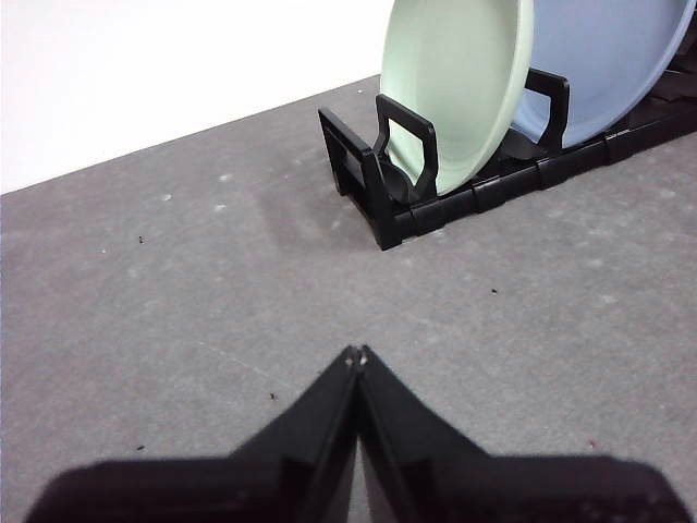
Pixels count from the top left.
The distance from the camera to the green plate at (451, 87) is 15.1 inches.
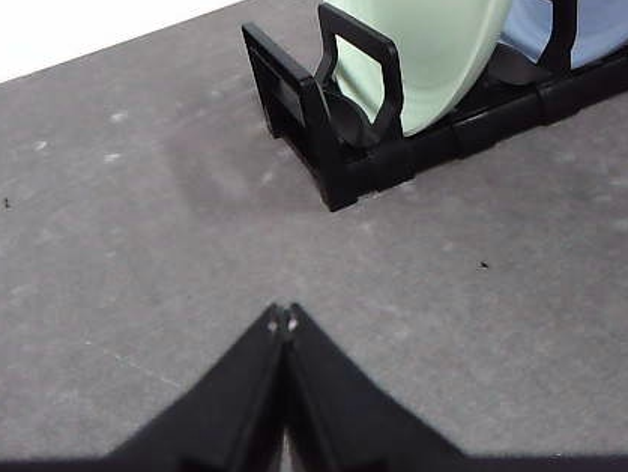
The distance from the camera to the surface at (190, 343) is 12.3 inches.
